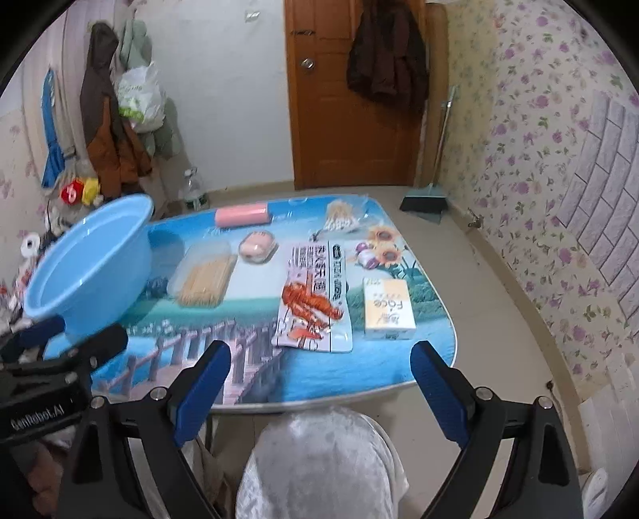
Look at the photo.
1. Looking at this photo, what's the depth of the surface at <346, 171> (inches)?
It's 63.2 inches away.
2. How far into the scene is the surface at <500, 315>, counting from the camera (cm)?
85.5 centimetres or so.
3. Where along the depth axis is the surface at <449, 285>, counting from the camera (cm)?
About 100.0 centimetres.
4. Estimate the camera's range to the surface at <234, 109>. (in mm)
The camera is 1200 millimetres from the surface at <234, 109>.
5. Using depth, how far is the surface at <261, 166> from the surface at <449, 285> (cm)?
The distance is about 136.0 centimetres.
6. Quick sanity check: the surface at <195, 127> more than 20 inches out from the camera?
Yes
